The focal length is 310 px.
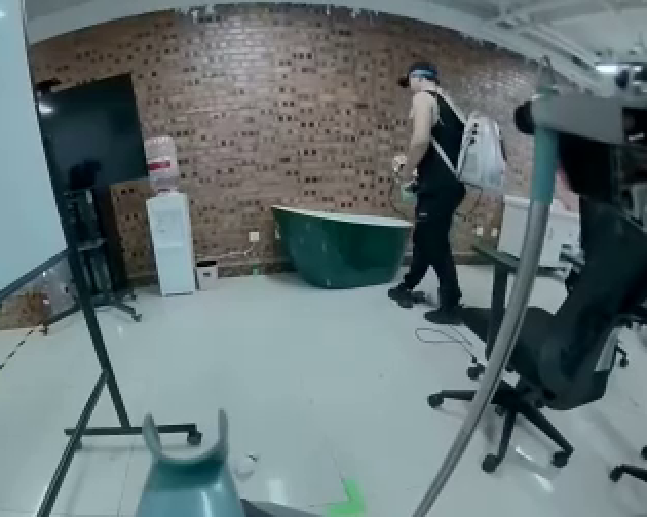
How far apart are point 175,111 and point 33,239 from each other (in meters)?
2.33

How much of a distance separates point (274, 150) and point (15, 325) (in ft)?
8.85

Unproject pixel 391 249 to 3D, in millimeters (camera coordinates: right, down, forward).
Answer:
(574, -85, 2855)

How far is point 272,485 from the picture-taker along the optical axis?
853mm

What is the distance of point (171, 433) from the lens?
3.184 feet

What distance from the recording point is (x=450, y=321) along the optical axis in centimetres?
229.4

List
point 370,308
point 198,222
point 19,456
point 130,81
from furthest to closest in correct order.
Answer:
point 198,222
point 370,308
point 130,81
point 19,456

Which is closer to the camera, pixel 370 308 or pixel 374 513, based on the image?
pixel 374 513

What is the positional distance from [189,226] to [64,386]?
1662 millimetres

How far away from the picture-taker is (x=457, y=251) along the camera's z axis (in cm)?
385.8

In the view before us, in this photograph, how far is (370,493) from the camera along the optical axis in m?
0.89

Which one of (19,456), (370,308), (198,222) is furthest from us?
(198,222)

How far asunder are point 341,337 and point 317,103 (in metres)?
2.07

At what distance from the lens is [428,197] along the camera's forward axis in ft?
7.17

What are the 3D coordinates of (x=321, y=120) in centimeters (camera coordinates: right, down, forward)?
(3.3, -123.7, 291.7)

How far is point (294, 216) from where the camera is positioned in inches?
98.15

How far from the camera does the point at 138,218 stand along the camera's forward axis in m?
2.48

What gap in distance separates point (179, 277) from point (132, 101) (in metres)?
1.38

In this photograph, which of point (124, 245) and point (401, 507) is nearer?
point (401, 507)

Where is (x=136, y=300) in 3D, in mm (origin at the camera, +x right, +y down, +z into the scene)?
(-1531, 291, 2261)

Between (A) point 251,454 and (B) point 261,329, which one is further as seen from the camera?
(B) point 261,329

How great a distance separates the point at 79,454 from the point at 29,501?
27.6cm

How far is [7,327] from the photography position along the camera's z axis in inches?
62.30
